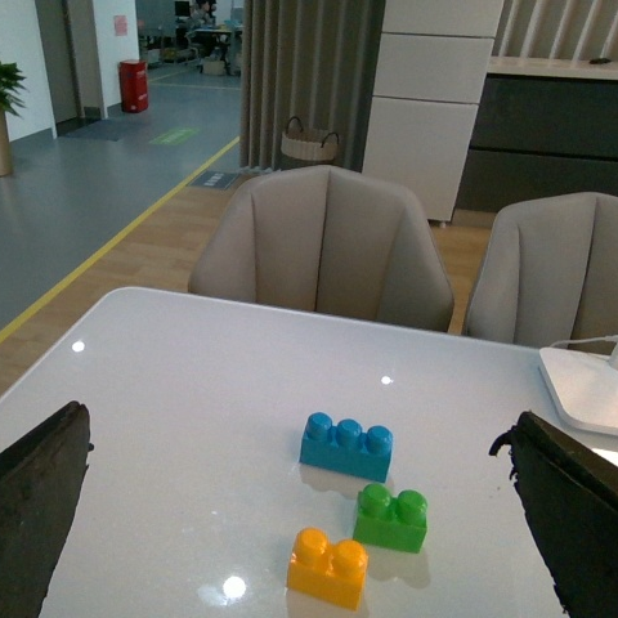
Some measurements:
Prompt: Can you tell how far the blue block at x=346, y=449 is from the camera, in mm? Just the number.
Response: 543

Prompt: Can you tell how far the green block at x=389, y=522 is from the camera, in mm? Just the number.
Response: 464

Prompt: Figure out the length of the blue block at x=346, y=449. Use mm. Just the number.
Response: 93

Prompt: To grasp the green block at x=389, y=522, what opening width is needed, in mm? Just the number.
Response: 63

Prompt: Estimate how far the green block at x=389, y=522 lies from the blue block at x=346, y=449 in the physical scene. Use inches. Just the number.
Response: 3.7

